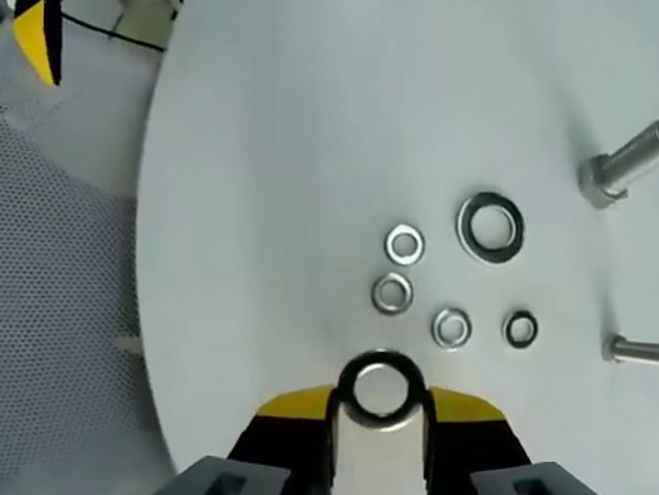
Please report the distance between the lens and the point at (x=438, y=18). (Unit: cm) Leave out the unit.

17

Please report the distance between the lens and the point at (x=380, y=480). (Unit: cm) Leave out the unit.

13

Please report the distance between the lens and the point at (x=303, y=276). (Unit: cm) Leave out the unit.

15

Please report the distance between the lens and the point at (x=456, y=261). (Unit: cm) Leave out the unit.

14

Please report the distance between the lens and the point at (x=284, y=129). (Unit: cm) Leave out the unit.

17

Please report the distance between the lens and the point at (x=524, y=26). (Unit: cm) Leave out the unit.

16

